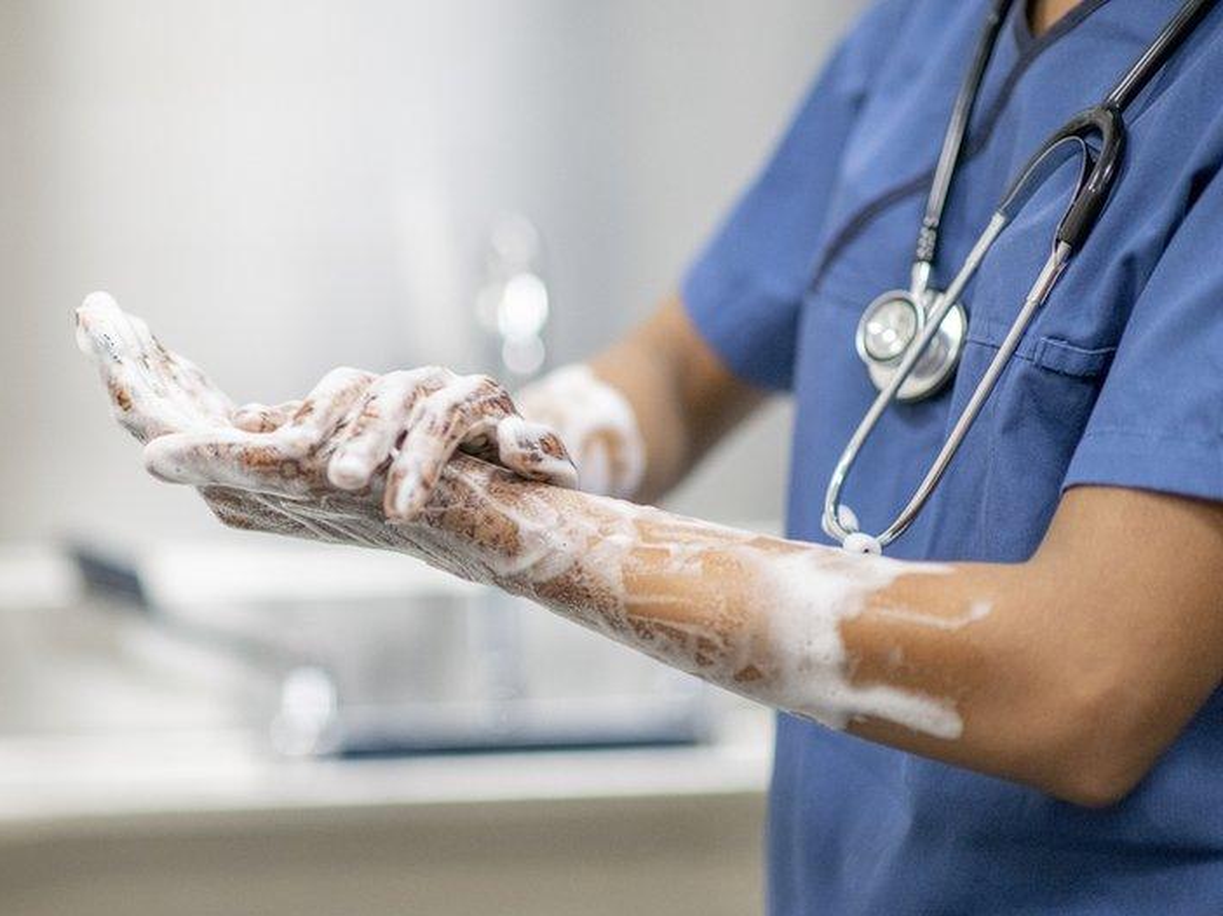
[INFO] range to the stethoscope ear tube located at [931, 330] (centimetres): 112.2
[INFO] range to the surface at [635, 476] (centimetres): 134.6
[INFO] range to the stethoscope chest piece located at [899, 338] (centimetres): 115.1
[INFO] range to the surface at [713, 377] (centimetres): 138.6
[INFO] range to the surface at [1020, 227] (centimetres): 110.6
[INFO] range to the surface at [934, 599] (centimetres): 101.4
